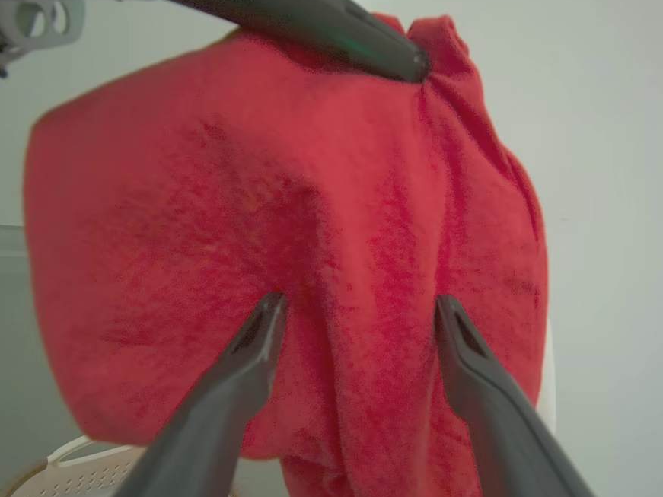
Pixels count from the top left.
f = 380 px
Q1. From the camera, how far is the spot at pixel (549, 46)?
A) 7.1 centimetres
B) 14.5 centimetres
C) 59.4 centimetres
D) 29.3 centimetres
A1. C) 59.4 centimetres

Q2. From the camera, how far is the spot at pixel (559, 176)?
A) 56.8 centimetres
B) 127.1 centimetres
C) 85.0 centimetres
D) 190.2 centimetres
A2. A) 56.8 centimetres

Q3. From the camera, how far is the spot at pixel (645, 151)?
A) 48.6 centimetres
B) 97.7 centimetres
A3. A) 48.6 centimetres

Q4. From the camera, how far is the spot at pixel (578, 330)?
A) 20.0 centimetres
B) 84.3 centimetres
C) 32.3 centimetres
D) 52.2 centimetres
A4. D) 52.2 centimetres

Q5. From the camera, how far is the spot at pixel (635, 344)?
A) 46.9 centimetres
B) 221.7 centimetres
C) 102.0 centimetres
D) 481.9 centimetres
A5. A) 46.9 centimetres

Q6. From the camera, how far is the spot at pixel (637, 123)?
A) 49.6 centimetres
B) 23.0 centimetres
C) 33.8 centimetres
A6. A) 49.6 centimetres

